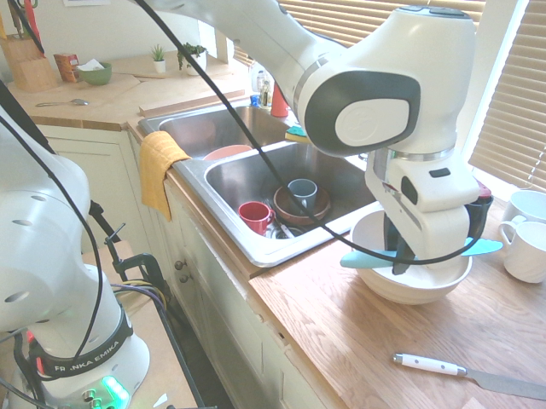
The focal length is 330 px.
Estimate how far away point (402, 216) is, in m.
0.418
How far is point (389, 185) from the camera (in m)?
0.412
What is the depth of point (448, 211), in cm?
34.9
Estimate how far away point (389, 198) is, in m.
0.449
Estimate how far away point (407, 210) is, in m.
0.407
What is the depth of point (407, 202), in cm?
37.5
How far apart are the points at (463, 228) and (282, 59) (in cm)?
27.3
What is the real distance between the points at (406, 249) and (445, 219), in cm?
11.1
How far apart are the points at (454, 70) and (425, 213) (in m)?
0.139
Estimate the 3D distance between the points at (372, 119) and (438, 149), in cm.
9.9
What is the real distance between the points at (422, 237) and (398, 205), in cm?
6.1
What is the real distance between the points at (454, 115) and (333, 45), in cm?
14.8
